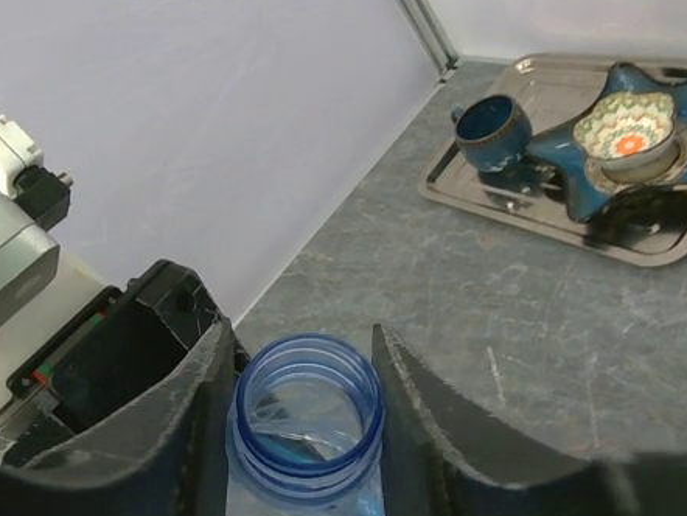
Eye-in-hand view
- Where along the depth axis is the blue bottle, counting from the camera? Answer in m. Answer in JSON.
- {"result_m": 0.124}
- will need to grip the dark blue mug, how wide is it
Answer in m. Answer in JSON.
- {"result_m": 0.084}
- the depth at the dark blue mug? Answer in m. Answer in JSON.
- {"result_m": 0.742}
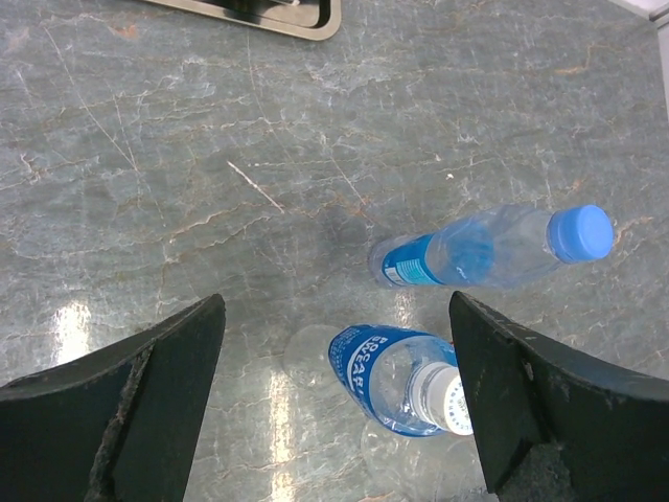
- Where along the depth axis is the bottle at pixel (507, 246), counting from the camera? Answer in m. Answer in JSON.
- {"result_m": 0.267}
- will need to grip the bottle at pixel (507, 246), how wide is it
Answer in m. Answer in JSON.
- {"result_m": 0.056}
